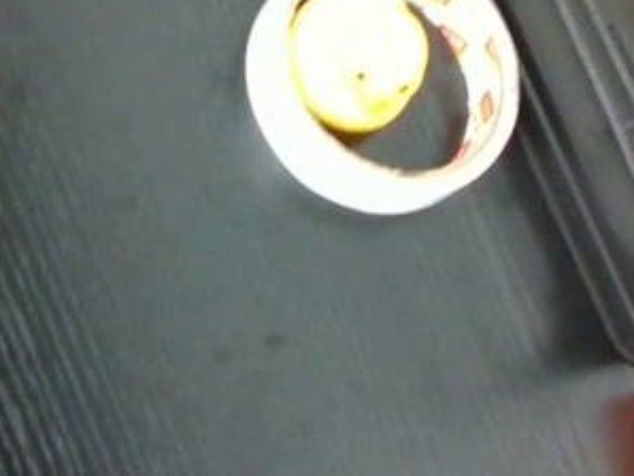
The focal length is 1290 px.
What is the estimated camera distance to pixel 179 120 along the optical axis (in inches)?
16.41

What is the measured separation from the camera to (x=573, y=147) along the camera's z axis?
0.454 metres

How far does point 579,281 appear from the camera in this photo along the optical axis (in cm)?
46.2

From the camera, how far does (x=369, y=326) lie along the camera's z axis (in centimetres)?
42.3

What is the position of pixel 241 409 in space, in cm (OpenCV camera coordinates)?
(-2.3, 5.3, 39.6)

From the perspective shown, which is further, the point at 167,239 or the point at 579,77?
the point at 579,77

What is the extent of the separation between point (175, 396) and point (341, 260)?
75 mm

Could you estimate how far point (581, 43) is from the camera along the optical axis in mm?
453

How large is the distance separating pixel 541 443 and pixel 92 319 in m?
0.158

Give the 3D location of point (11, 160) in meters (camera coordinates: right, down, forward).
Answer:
(-0.093, -0.024, 0.389)

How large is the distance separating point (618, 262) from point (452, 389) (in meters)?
0.074

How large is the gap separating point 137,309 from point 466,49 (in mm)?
157

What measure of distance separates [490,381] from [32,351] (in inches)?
6.10

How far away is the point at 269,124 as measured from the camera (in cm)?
42.6

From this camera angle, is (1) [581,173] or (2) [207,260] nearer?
(2) [207,260]

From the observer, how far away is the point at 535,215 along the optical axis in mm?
463

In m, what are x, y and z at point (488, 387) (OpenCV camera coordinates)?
(0.057, 0.050, 0.435)

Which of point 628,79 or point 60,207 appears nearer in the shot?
point 60,207

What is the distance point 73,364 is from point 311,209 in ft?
0.321

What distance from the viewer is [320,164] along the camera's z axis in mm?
420

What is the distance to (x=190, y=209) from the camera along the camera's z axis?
1.342 ft
